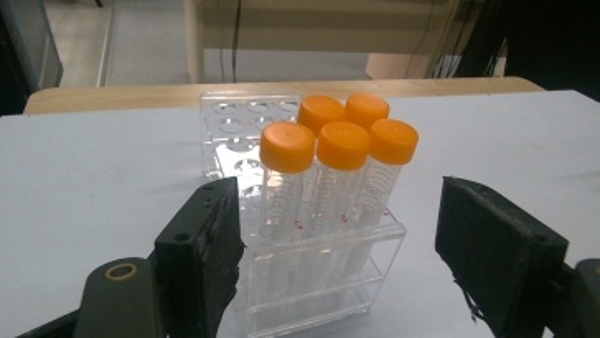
Prompt: Camera-to-orange-capped tube at (322, 111) range? Use millimetres. Just the number.
Response: 156

Prompt: From this photo, how wide is the orange cap at (287, 142)? Use millimetres. Just the number.
Response: 20

Prompt: how far away is the orange cap at (287, 142) from the camera in this shot
Use millimetres. Just the number.
Response: 133

